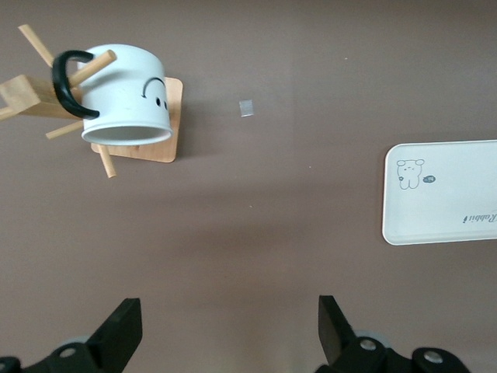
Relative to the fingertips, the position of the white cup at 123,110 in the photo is higher.
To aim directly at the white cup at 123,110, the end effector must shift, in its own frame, up.
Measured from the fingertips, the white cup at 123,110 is 9 inches away.
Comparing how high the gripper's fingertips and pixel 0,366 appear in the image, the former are higher.
